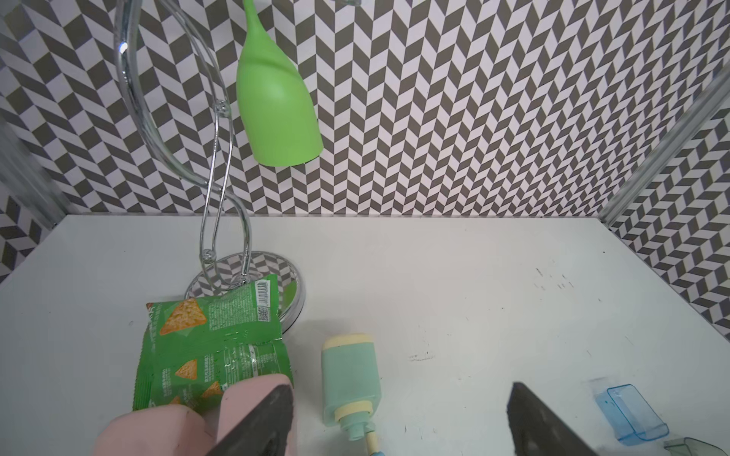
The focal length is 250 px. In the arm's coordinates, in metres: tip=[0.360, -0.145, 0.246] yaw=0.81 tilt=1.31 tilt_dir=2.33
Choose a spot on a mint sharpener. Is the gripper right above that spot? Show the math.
Mint sharpener: at (349, 375)
Spot straight below the gripper: below the image
Gap right in the image ≈ -0.010 m
Gap up in the image ≈ 0.065 m
Image right, in the arm's axes = (cos(yaw), sin(yaw)) = (cos(0.81), sin(0.81)) = (0.689, 0.724)
Image up, in the arm's axes = (-sin(yaw), cos(yaw)) = (-0.724, 0.689)
Move = gap right · image right + gap up · image up = -0.010 · (0.689, 0.724) + 0.065 · (-0.724, 0.689) = (-0.054, 0.038) m
Goal = tip + move = (0.360, -0.145) + (-0.054, 0.038) = (0.306, -0.107) m
Length of the move = √((-0.054)² + 0.038²) = 0.066 m
Lined up (within 0.02 m)? 0.066 ≥ 0.02, so no
